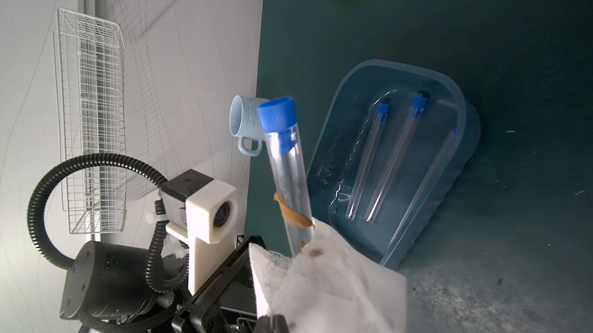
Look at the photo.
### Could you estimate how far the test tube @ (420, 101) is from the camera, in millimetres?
269

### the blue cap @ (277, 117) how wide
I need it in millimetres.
15

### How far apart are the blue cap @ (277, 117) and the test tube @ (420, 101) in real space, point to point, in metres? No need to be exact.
0.25

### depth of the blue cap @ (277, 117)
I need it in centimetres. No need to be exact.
10

